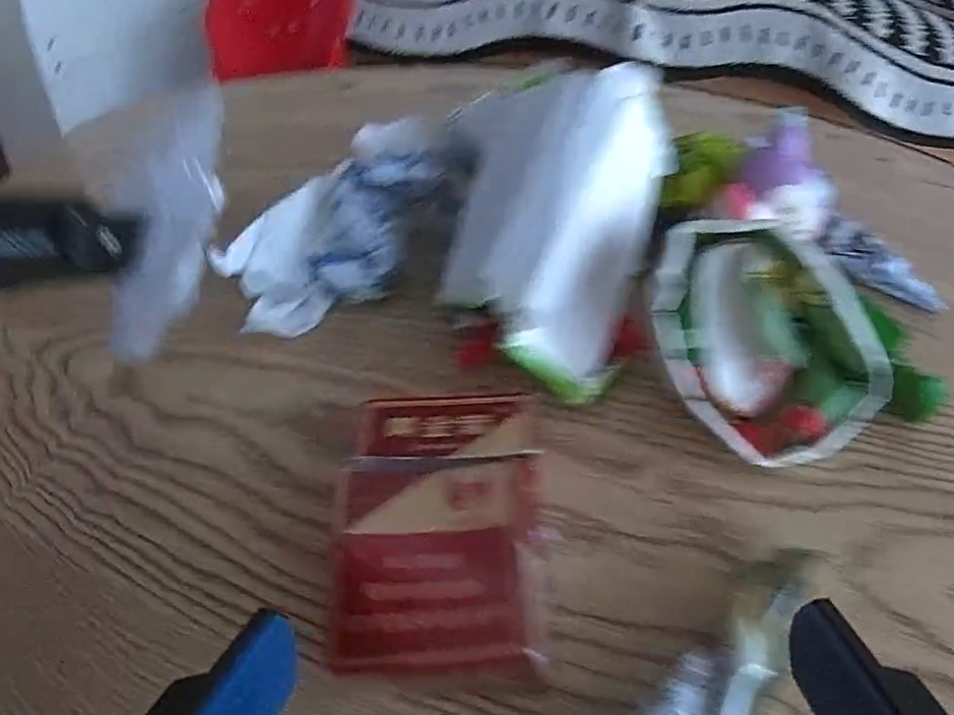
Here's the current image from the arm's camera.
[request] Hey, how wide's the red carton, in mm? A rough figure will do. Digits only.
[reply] 57
